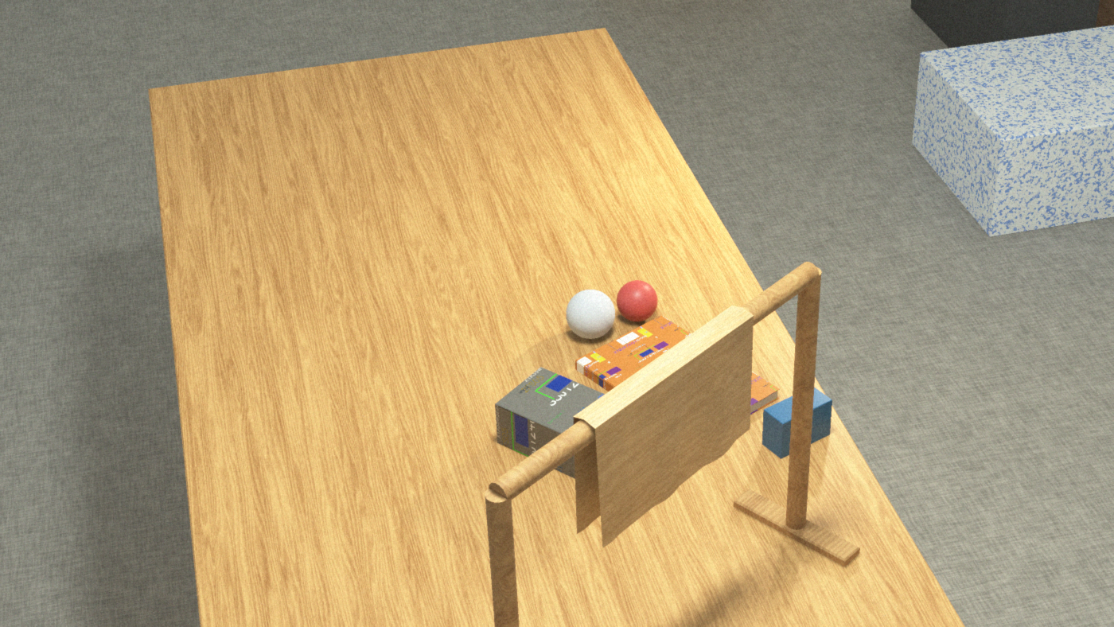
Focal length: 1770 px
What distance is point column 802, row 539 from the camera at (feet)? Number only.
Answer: 6.7
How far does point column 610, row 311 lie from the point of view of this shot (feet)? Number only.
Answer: 7.8
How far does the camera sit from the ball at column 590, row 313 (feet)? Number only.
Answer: 7.7
